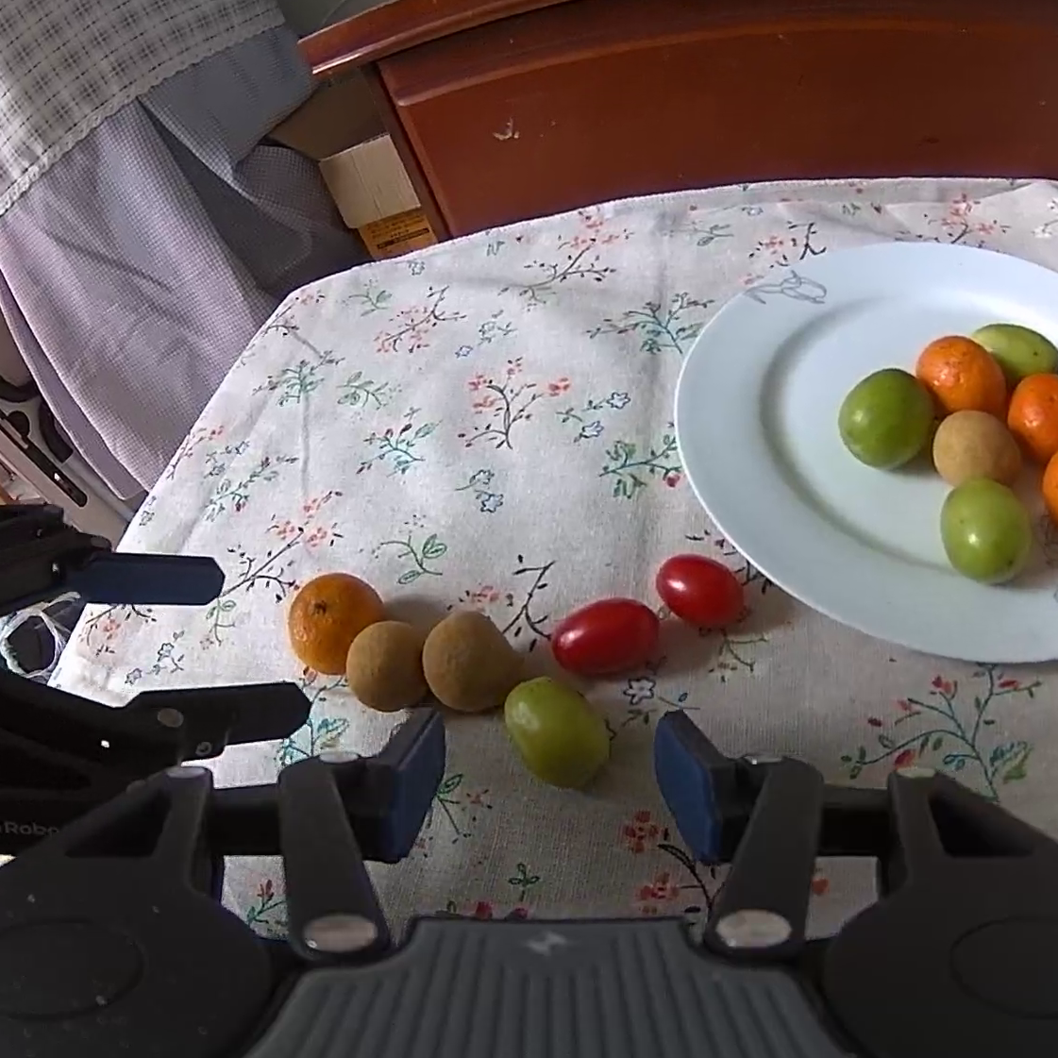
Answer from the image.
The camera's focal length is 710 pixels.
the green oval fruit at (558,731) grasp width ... 3.1 cm
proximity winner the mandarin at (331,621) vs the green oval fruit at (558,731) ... the green oval fruit
